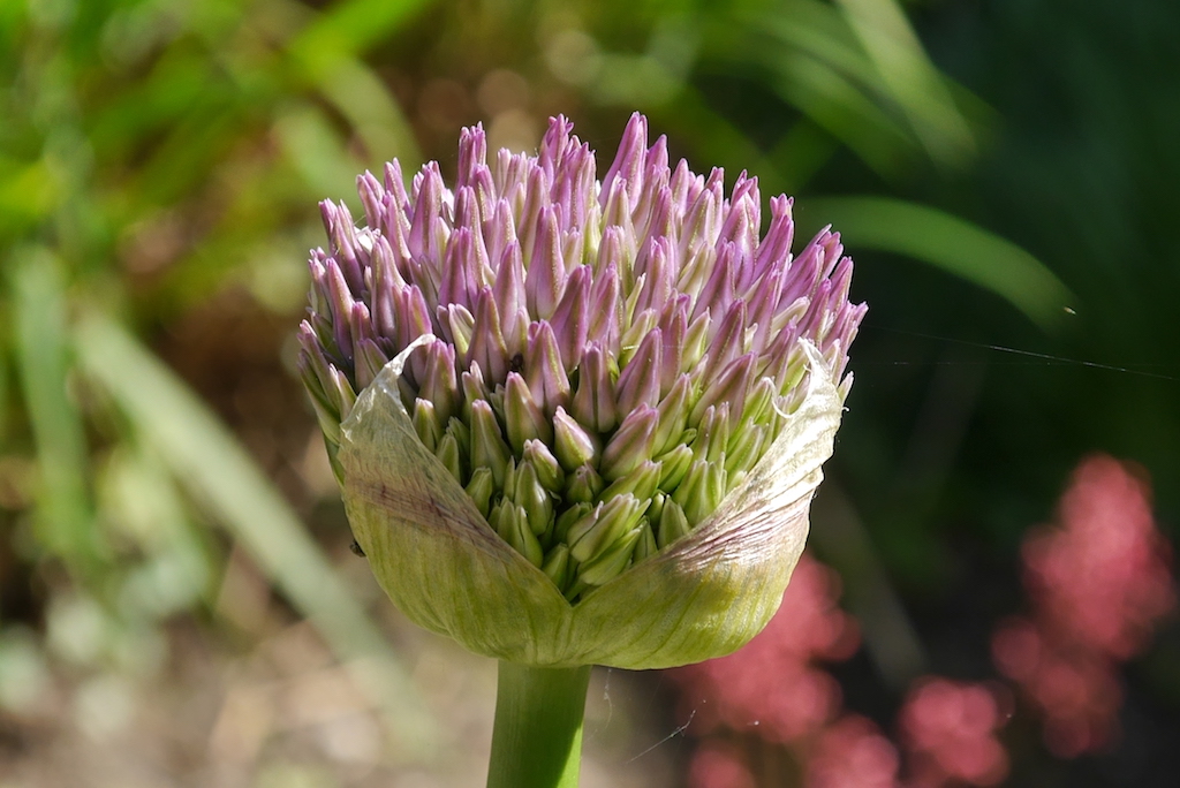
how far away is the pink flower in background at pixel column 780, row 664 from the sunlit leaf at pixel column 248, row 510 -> Around 8.7 cm, point to point.
